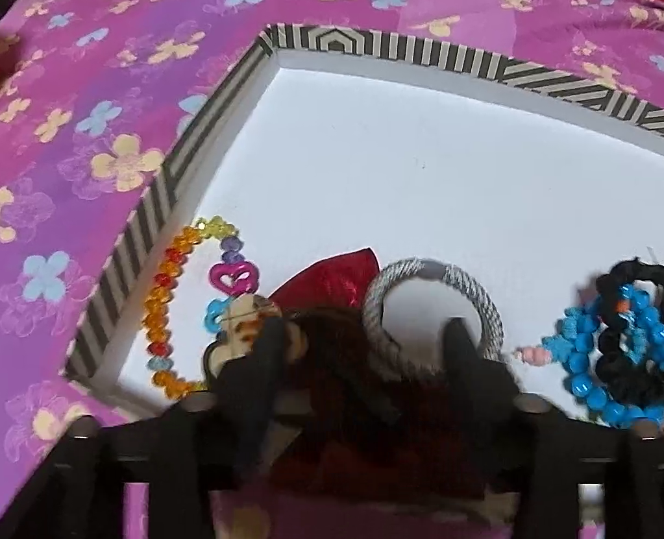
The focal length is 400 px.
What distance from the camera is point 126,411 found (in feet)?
0.412

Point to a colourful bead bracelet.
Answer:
[173,302]

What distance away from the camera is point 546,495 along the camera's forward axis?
0.052 meters

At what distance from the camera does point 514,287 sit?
0.167m

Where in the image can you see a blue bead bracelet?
(595,367)

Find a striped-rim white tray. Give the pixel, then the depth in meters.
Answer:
[498,69], 0.199 meters

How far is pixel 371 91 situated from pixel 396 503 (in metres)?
0.219

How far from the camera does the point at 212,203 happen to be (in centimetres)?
19.6

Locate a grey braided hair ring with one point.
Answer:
[433, 309]

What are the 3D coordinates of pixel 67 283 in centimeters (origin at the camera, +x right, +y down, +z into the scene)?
(-14.2, 1.1, 18.2)

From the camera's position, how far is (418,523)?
127 mm

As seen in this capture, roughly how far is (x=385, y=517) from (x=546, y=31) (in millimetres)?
351

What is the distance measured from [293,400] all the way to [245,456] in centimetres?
5.4

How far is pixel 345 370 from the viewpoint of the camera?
130mm

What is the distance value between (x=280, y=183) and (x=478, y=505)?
167mm

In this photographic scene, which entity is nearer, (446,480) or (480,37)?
(446,480)

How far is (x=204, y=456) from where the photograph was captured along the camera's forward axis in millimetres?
70

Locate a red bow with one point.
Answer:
[335,283]

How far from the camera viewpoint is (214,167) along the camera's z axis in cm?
20.1

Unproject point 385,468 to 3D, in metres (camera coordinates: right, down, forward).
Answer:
(0.015, 0.058, 0.106)

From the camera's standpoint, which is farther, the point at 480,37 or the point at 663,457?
the point at 480,37

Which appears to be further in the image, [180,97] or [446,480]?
[180,97]
